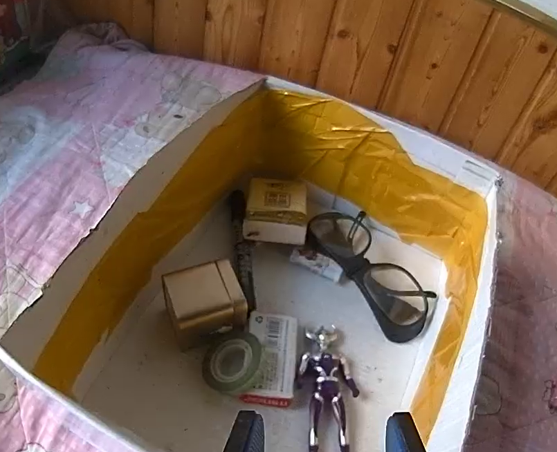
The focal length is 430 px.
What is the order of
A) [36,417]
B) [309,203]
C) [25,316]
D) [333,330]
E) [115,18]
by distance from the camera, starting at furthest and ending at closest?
[115,18]
[309,203]
[333,330]
[36,417]
[25,316]

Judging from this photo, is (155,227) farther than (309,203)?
No

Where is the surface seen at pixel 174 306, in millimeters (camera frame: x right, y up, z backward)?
(-72, -53, -281)

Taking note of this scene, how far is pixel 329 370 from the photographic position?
0.963 ft

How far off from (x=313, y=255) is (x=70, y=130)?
33.9 centimetres

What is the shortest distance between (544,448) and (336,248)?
260mm

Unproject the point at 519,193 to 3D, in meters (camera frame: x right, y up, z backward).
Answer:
(0.314, 0.056, -0.501)

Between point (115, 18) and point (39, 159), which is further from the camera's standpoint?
point (115, 18)

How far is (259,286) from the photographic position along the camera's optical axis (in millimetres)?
354

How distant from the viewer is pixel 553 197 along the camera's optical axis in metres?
0.510

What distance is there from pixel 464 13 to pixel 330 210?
299mm

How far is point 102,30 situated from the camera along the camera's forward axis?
60.9 centimetres

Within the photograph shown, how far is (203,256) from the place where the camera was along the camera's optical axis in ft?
1.205

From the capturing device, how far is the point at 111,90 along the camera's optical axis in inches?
20.98

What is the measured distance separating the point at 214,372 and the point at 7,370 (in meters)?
0.171

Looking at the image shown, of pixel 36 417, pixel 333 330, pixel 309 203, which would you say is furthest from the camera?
pixel 309 203

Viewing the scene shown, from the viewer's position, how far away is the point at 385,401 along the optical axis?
11.64 inches

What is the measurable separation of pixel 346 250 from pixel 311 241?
3.2 centimetres

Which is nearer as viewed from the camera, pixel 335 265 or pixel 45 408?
pixel 45 408

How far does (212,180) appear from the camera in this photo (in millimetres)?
364

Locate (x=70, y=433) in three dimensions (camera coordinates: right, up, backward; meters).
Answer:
(-0.152, -0.137, -0.249)

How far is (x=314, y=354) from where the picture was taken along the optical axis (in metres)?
0.308

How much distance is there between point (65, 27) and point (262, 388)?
66.3 cm
